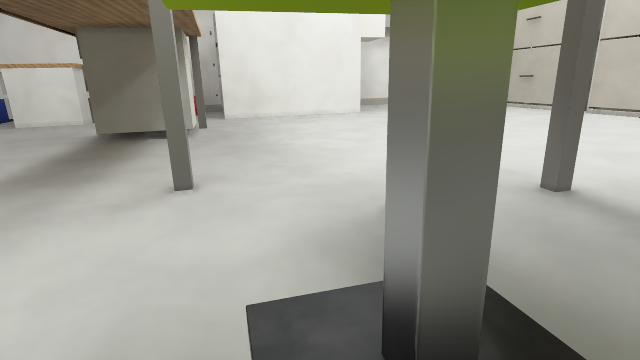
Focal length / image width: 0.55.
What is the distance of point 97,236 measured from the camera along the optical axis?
2.870 feet

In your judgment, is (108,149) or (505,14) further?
(108,149)

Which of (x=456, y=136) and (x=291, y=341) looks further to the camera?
(x=291, y=341)

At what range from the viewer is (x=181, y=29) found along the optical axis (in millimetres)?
2317

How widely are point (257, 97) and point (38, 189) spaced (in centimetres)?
250.3

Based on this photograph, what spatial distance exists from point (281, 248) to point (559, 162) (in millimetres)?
893

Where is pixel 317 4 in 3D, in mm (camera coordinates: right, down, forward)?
(-3, -179, 364)

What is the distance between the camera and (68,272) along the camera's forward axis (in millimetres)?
709

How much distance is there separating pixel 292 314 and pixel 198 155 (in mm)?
1558

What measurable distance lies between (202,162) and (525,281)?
1395 millimetres

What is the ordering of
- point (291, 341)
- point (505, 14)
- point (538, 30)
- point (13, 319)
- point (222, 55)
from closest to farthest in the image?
1. point (505, 14)
2. point (291, 341)
3. point (13, 319)
4. point (222, 55)
5. point (538, 30)

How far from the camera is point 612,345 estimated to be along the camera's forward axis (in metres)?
0.483

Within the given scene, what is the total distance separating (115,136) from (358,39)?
248.9 centimetres

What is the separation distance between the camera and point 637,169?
134.9 centimetres

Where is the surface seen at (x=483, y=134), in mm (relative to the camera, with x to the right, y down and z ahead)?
(110, -31, 240)

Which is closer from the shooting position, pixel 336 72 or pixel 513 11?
pixel 513 11

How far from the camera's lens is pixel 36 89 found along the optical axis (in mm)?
3218

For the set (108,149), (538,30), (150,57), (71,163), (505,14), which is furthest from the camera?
(538,30)

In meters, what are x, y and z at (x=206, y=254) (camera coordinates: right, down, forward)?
(-0.245, 0.161, 0.769)

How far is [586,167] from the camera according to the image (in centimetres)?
139.6

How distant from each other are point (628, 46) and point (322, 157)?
9.593 feet

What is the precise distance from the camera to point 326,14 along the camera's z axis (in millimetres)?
3579

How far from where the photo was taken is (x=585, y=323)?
0.527 metres
